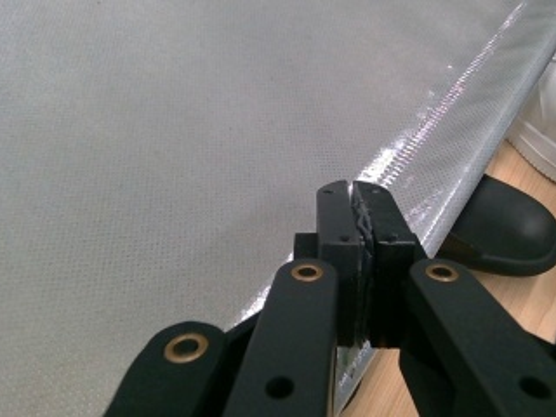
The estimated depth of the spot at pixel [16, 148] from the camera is 165 millimetres.
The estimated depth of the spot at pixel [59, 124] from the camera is 174 millimetres.
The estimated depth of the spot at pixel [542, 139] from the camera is 349 millimetres.
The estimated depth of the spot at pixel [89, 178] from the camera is 162 millimetres.
